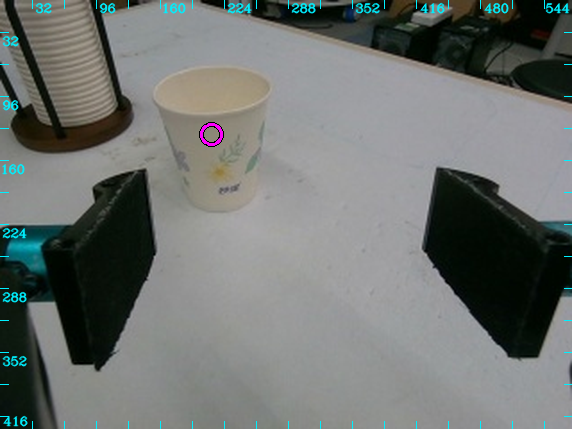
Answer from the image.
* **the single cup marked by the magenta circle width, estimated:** 6 centimetres
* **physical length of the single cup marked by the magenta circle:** 10 centimetres
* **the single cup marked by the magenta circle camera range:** 23 centimetres
